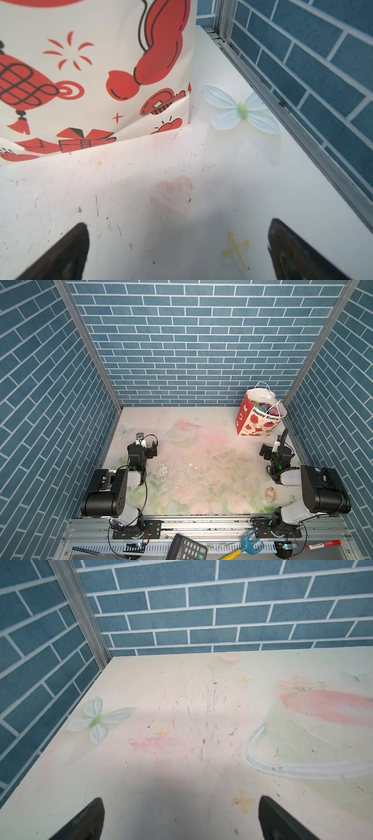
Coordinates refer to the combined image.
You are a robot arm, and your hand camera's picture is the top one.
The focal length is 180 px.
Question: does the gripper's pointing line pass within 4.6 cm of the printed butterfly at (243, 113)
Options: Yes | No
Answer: No

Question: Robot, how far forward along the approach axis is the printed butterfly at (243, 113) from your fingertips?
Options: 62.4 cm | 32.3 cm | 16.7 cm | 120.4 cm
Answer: 16.7 cm

